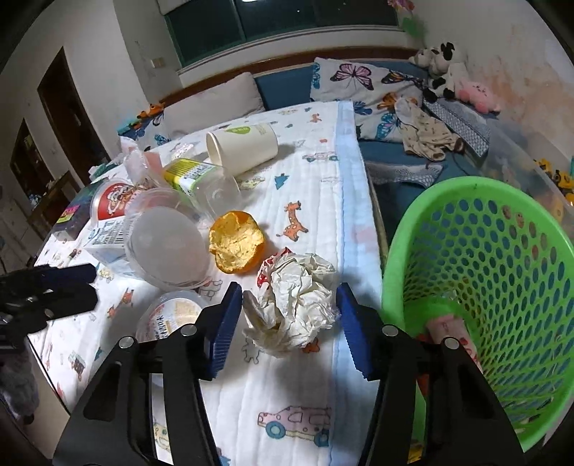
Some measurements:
depth from camera for the spot at pixel 178,134
[mm] Just the number. 1095
quick check: the spot at pixel 389,185 or the spot at pixel 437,229 closer to cam? spot at pixel 437,229
How far is the spot at pixel 466,308 from where the picture was taken? [mm] Just the number. 271
Ranking the spot at pixel 140,162 and the spot at pixel 414,69 by distance from the camera, which comes out farther? spot at pixel 414,69
Compute the depth of the spot at pixel 166,345 in camera coordinates. [mm] Just the number. 63
What's the length of the vector from the spot at pixel 414,69 to the spot at pixel 389,185? [mm] Just the number. 855
how far is the spot at pixel 166,345 from the spot at pixel 437,229 in real life
[mm] Just the number. 247
